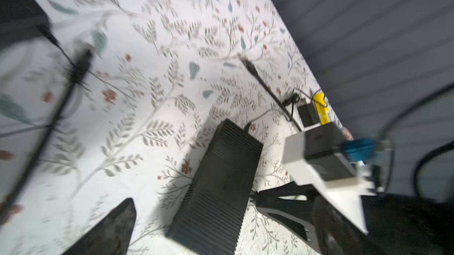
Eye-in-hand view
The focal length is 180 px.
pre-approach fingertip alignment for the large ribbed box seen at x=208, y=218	1 centimeter to the left, then 9 centimeters down
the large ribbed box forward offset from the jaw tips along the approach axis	5 centimeters
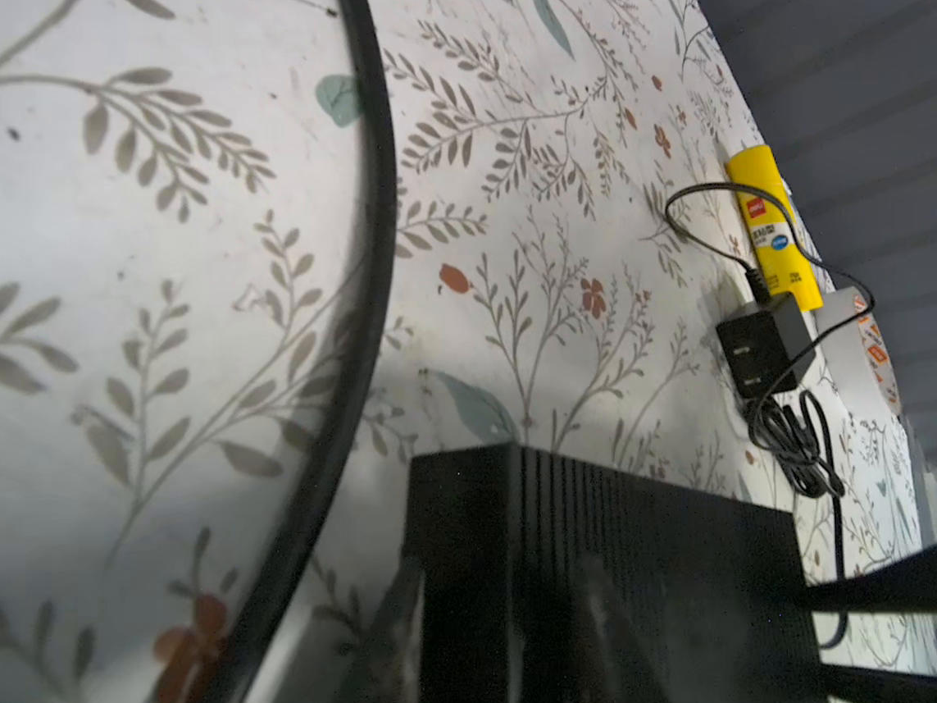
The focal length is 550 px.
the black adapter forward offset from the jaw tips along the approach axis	15 centimeters
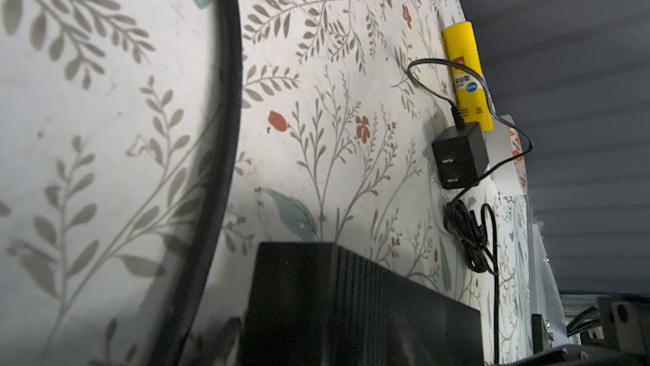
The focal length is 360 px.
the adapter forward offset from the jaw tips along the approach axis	16 centimeters
